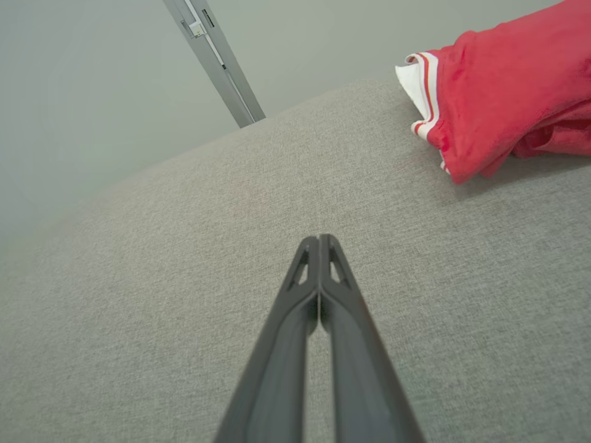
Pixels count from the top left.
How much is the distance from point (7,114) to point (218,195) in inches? 30.9
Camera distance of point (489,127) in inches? 6.6
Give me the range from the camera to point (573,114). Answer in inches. 6.0
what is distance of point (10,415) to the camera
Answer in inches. 9.1
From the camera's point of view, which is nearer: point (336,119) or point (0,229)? point (336,119)
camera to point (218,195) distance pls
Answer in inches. 12.1
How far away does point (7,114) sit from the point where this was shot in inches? 29.0
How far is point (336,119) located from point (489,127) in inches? 7.1
